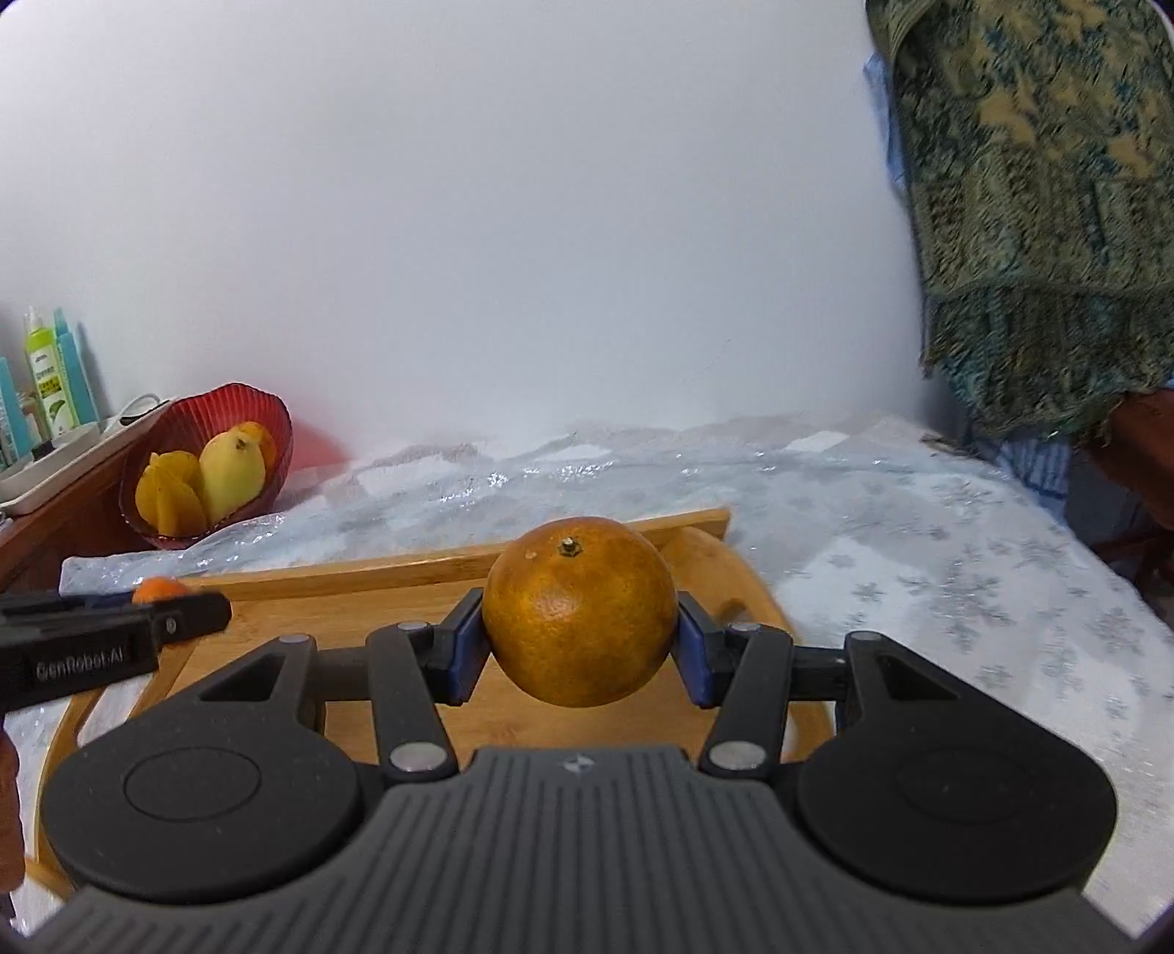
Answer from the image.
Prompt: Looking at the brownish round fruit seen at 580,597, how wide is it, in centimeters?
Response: 4.4 centimeters

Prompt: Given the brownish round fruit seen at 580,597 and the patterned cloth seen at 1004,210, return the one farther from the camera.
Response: the patterned cloth

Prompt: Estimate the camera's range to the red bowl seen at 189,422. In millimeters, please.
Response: 534 millimeters

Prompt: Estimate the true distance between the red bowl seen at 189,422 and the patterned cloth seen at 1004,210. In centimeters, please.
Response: 89.6 centimeters

